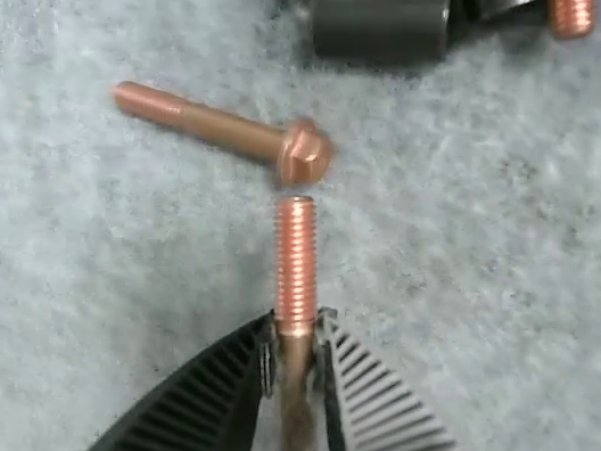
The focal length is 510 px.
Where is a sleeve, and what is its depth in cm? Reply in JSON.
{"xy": [381, 25], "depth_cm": 12.8}
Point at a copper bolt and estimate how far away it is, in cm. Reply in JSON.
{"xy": [296, 255], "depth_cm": 12.4}
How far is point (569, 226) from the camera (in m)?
0.14
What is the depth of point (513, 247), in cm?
14.4
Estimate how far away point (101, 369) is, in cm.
22.7
